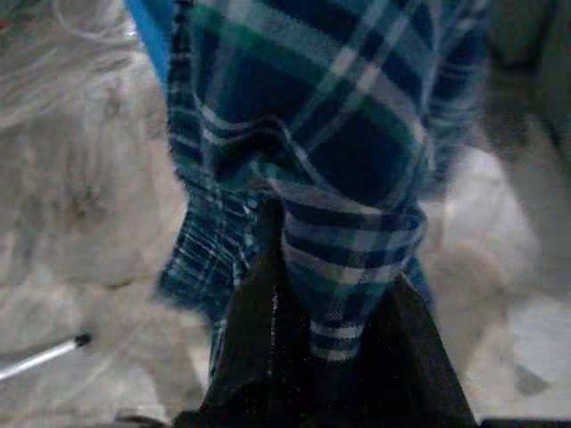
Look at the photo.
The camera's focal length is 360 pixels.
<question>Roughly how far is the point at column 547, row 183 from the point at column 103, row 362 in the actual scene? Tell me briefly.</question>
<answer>About 109.2 centimeters apart.</answer>
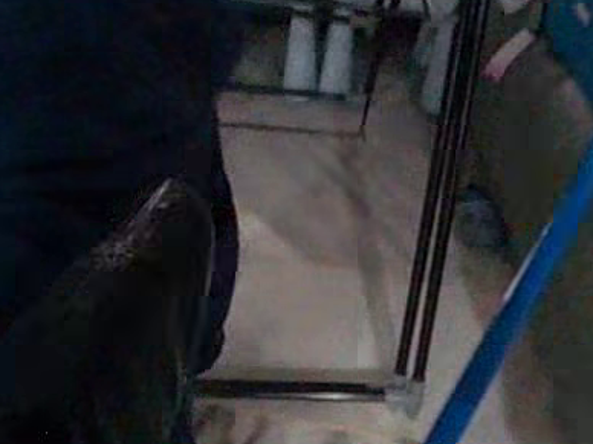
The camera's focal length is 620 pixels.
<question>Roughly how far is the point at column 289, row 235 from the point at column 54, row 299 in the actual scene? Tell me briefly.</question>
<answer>About 97.8 centimeters apart.</answer>
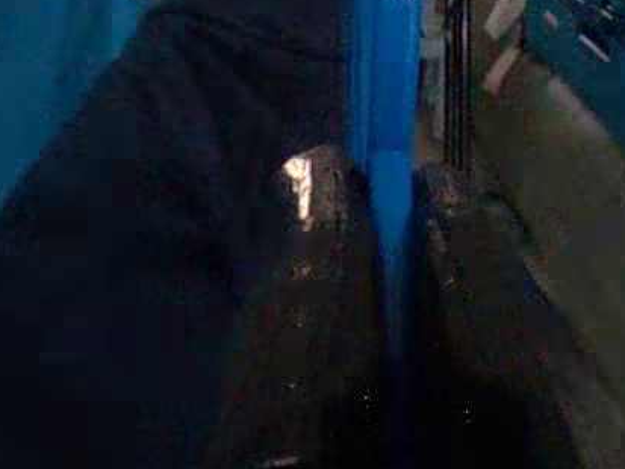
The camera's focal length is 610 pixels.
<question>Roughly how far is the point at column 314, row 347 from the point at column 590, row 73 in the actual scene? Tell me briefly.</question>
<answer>About 86.1 centimeters apart.</answer>
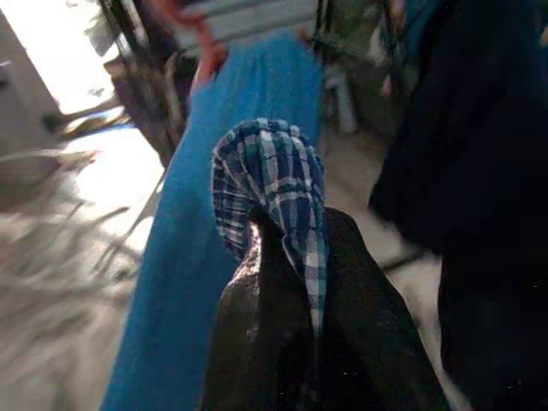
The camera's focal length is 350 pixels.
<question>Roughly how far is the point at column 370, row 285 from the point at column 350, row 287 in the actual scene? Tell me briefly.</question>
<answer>About 0.4 centimeters apart.</answer>
